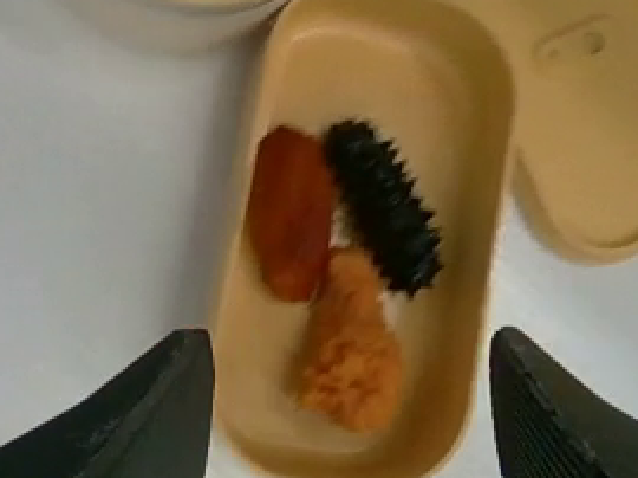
Is point 114,339 farther from the camera than point 551,311, or is it the other way around?
point 551,311
whether point 549,453 is farther from the viewer than point 608,377
no
If I'm looking through this camera, how far away is point 244,55, in cm? Just the number.
37.1
Distance of point 261,140 from the lens, in cm? Just the number.
36.0
